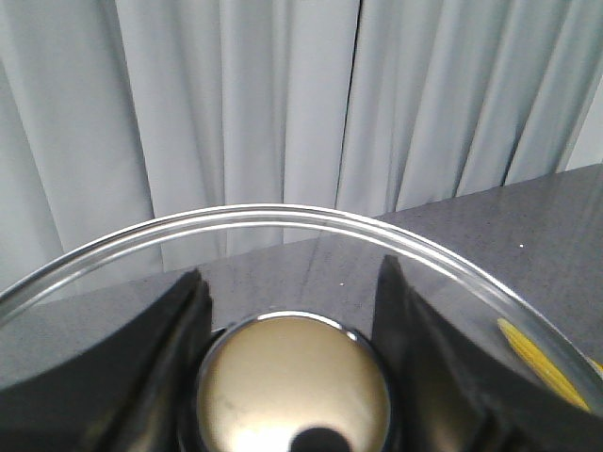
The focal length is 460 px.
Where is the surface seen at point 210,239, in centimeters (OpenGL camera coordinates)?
(-13.8, -5.2, -69.4)

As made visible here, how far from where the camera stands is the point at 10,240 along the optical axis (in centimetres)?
55.4

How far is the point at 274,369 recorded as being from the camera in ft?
0.313

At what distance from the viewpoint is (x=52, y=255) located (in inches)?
23.00

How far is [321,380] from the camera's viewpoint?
9.4 centimetres

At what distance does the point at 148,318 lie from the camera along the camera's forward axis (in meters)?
0.091

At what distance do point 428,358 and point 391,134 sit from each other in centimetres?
67.0

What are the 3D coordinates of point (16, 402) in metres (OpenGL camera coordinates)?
(-0.040, -0.027, -0.065)

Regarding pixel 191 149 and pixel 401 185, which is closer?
pixel 191 149

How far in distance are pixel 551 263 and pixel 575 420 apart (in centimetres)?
74.6

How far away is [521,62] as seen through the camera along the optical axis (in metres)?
0.758

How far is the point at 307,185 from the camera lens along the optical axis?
70.9 centimetres

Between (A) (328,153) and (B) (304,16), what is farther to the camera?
(A) (328,153)

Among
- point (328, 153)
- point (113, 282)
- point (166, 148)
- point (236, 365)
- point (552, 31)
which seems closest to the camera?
point (236, 365)

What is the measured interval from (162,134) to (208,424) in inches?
19.96

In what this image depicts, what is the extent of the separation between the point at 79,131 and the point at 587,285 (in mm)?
712

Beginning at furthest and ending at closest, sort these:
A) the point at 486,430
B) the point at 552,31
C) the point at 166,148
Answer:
1. the point at 552,31
2. the point at 166,148
3. the point at 486,430

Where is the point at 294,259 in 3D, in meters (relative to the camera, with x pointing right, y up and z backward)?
(-0.012, -0.082, -0.695)

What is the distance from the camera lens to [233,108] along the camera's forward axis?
1.919 ft

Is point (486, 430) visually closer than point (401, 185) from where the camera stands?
Yes

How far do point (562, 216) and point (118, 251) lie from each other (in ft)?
2.787

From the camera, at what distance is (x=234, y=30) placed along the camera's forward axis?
1.758 ft
